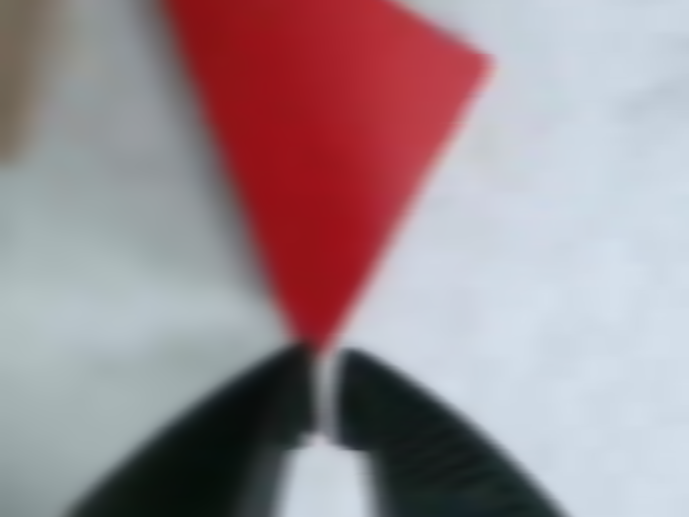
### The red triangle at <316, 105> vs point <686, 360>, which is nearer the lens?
red triangle at <316, 105>

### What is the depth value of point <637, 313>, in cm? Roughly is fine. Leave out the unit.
14

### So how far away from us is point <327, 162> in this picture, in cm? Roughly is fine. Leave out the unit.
12

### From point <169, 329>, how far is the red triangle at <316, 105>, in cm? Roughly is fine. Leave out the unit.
6

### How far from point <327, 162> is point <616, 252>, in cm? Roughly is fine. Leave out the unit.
6

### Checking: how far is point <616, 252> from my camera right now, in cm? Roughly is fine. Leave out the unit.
14

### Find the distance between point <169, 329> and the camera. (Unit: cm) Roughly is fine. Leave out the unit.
14

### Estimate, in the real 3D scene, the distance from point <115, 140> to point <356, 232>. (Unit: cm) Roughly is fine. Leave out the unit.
5

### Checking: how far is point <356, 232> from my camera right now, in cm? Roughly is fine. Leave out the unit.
13

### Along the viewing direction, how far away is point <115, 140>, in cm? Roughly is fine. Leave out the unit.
13

